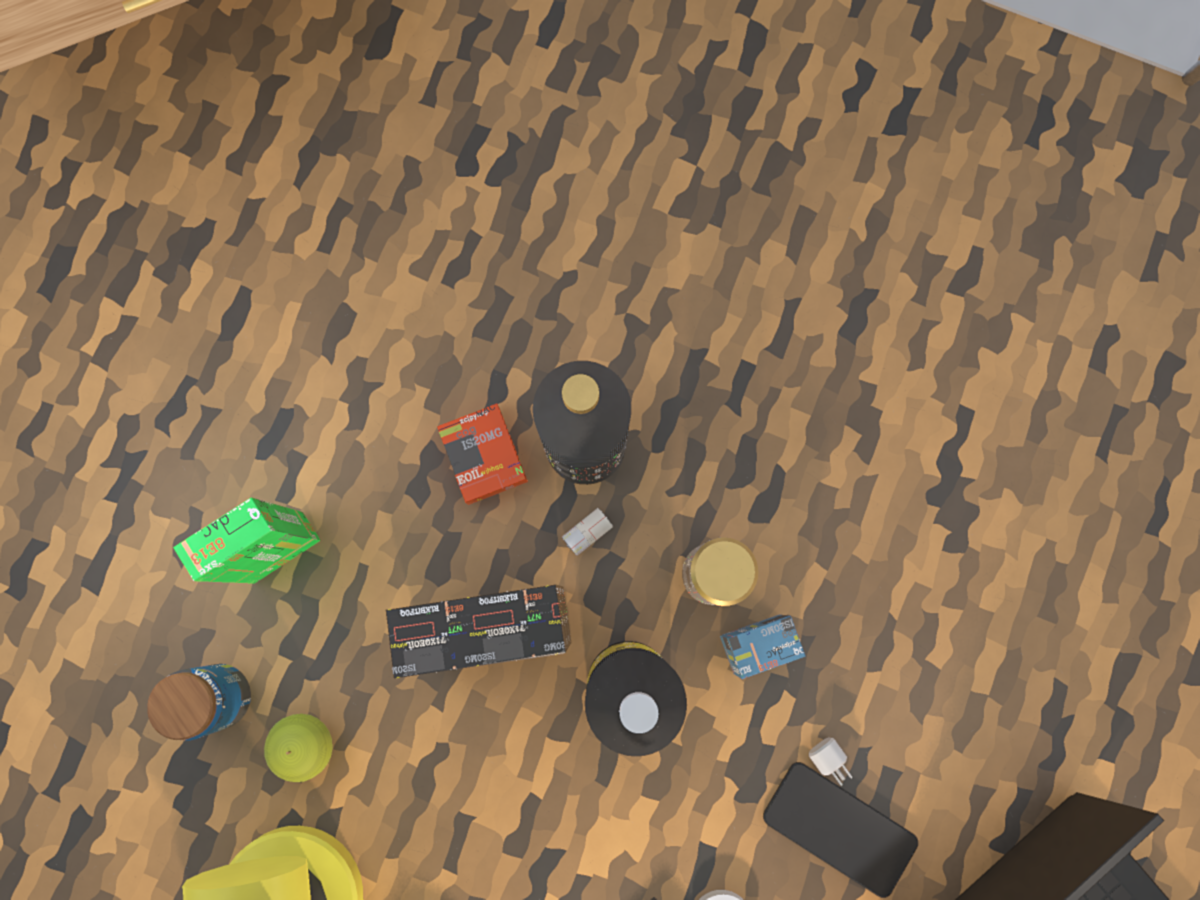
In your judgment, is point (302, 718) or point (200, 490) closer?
point (302, 718)

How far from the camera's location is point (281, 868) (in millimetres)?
996

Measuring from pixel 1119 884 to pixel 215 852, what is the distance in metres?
0.939

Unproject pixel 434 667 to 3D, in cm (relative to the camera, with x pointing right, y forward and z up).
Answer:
(-14.5, 95.7, -19.1)

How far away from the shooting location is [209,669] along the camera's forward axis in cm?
109.8

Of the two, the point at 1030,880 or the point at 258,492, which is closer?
the point at 1030,880

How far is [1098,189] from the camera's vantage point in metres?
1.237

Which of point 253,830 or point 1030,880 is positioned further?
point 253,830

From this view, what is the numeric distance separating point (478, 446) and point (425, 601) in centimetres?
17.7

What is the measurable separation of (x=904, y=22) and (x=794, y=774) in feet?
2.814

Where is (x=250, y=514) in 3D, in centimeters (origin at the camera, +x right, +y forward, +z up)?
(-32.3, 100.9, -6.0)

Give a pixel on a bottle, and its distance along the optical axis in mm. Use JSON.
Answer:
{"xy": [583, 420], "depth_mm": 918}

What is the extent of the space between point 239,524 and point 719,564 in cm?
45.4

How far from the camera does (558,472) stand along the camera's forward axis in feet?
3.834

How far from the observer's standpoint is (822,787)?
1142mm

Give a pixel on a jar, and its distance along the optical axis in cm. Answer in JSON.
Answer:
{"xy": [198, 701], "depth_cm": 104.9}

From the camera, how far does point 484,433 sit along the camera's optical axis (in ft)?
3.845

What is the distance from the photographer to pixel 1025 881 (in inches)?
40.76

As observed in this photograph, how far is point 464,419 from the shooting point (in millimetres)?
1174
